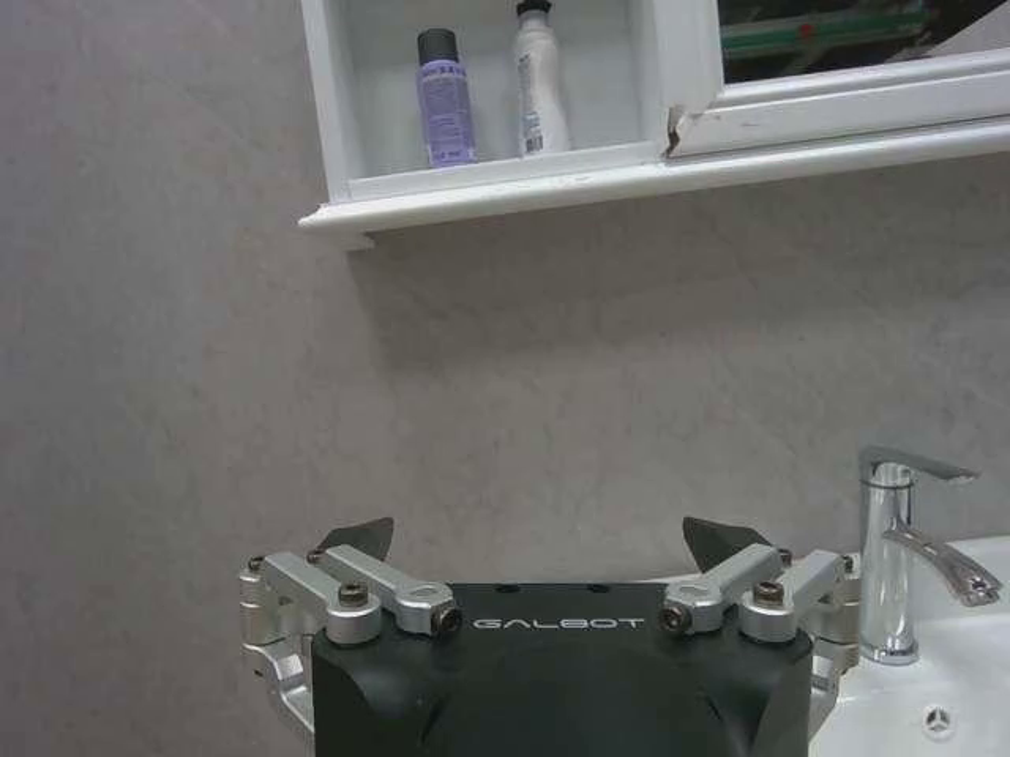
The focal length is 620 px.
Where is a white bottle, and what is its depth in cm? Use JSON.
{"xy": [538, 59], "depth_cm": 54.7}
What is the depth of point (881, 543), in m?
0.55
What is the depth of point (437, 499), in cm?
64.0
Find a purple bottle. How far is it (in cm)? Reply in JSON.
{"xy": [444, 93], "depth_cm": 52.5}
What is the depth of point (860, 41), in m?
0.53
